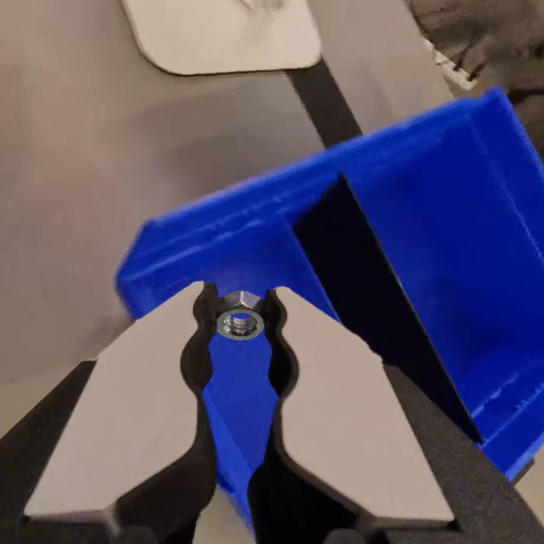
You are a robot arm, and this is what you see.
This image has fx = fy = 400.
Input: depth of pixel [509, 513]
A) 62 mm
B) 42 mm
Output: A
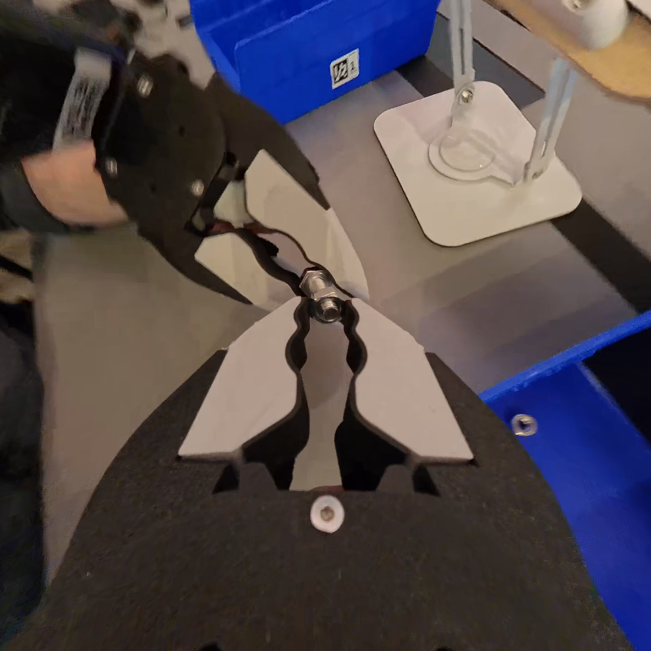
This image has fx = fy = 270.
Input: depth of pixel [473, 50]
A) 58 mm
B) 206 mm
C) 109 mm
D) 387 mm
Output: D
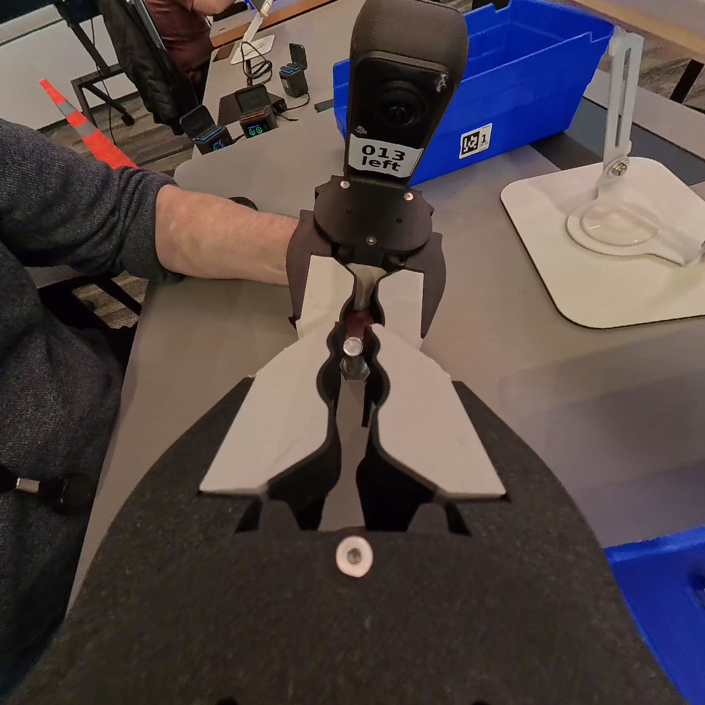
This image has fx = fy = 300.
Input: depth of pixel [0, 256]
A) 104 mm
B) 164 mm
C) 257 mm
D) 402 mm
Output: C
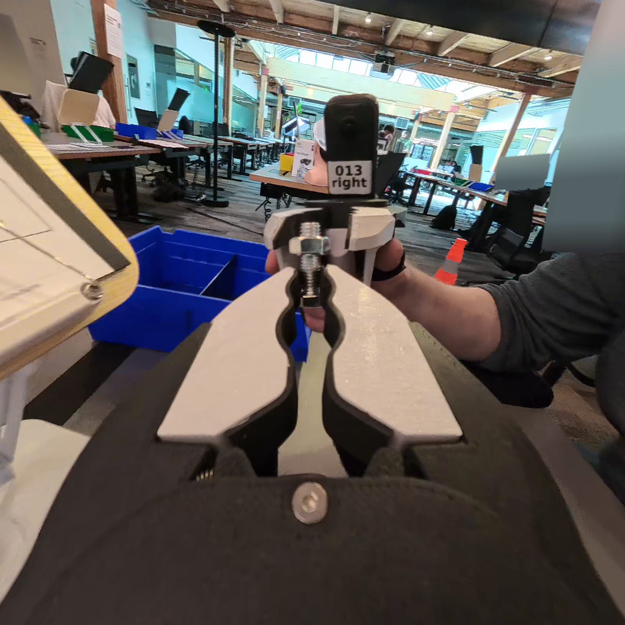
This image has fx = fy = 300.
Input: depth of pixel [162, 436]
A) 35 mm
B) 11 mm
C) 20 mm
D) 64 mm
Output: D
